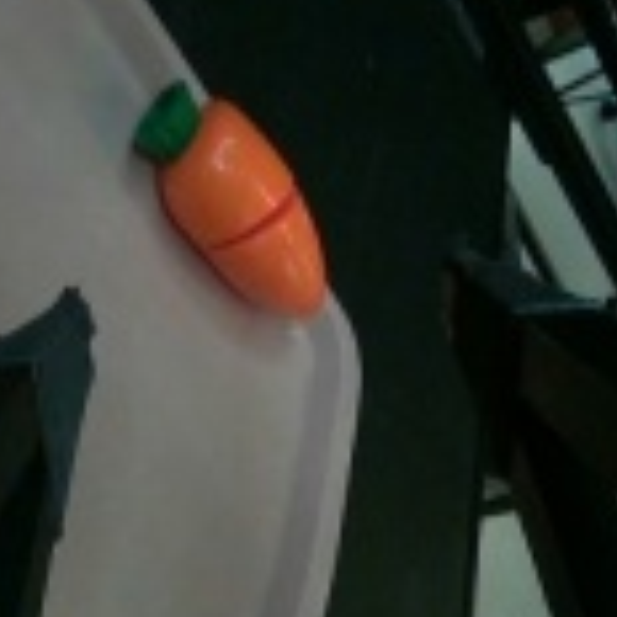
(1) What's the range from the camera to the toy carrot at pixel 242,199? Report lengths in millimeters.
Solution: 311 millimeters
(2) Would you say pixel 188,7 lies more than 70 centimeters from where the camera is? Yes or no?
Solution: No
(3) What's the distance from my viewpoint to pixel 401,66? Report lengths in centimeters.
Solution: 48.7 centimeters
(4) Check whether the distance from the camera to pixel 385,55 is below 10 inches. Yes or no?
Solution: No
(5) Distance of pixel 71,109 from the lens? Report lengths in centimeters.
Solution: 29.5 centimeters
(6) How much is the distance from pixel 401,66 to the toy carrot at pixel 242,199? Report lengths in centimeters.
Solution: 20.8 centimeters
